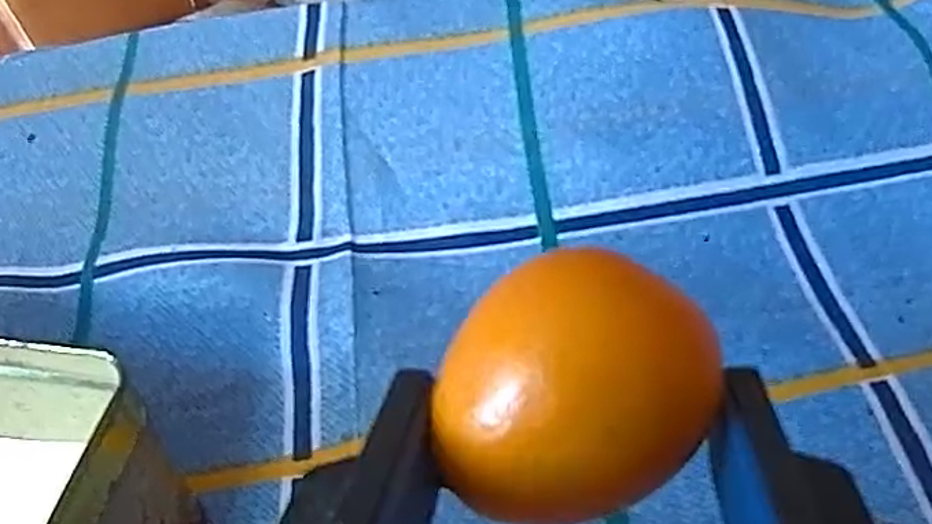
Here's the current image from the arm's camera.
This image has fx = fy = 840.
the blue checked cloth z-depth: 285 millimetres
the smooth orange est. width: 39 millimetres
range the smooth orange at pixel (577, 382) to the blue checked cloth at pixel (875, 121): 221 millimetres
